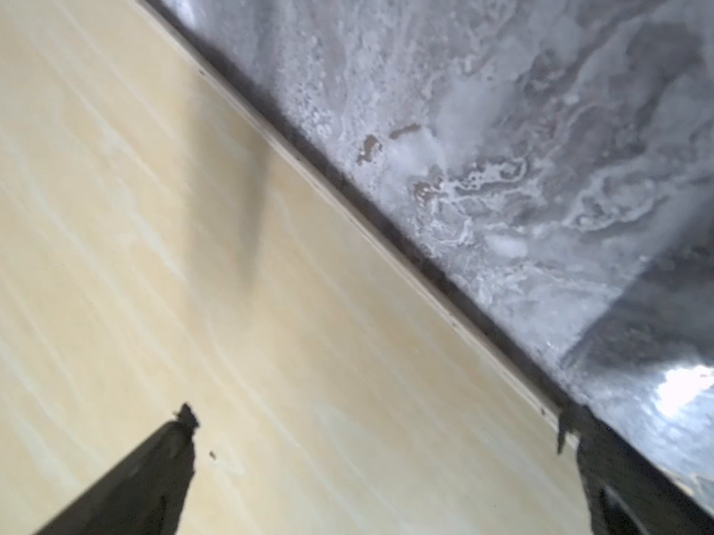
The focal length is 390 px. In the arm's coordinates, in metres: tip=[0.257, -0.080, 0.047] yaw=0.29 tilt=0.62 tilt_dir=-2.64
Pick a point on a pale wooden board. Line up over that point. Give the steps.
Pale wooden board: at (101, 258)
Spot straight below the gripper: (465, 330)
Error right in the image ≈ -0.141 m
Error up in the image ≈ -0.009 m (measured parallel to the ground, though from here the point appears above the landing spot)
Image right, in the arm's axes = (cos(yaw), sin(yaw)) = (cos(0.29), sin(0.29)) = (0.958, 0.286)
Image up, in the arm's axes = (-sin(yaw), cos(yaw)) = (-0.286, 0.958)
Move = error right × image right + error up × image up = -0.141 × (0.958, 0.286) + (-0.009) × (-0.286, 0.958) = (-0.133, -0.049) m
Goal = tip + move = (0.257, -0.080) + (-0.133, -0.049) = (0.124, -0.129) m
Length of the move = √((-0.133)² + (-0.049)²) = 0.142 m
Already lined up (within 0.02 m)? 0.142 ≥ 0.02, so no
